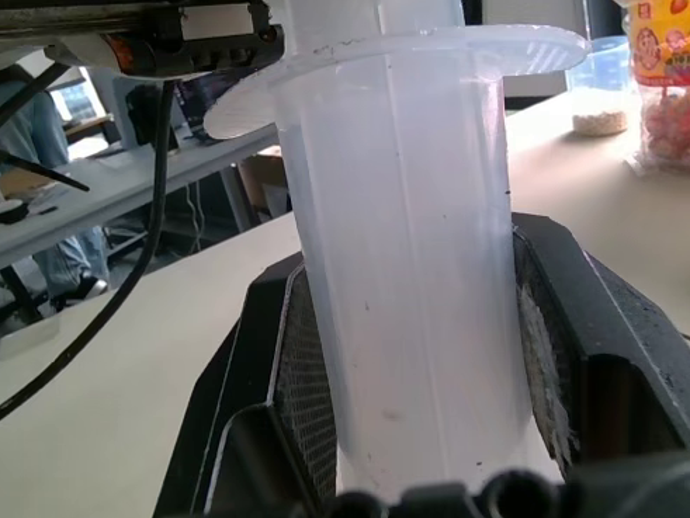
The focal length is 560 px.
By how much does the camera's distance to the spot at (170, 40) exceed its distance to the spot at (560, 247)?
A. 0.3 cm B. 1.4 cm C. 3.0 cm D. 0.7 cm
C

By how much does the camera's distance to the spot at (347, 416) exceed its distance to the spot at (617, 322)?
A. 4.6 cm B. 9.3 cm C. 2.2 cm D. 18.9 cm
C

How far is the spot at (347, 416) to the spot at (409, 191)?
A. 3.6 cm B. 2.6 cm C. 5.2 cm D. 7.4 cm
A

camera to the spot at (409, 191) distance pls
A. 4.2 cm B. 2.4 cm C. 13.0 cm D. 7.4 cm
D

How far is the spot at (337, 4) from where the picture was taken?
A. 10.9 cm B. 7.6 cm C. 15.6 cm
B

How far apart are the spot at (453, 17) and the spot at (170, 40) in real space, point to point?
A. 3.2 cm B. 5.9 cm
B

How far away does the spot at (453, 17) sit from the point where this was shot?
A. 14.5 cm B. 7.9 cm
B

